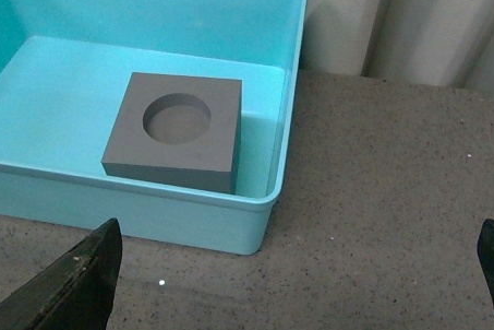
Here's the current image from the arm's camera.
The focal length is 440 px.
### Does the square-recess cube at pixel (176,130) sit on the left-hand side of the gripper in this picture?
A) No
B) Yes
B

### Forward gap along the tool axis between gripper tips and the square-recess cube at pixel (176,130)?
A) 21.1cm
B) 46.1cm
A

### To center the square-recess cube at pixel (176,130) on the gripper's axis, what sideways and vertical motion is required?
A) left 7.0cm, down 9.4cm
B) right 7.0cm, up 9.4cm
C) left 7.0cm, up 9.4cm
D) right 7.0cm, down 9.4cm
A

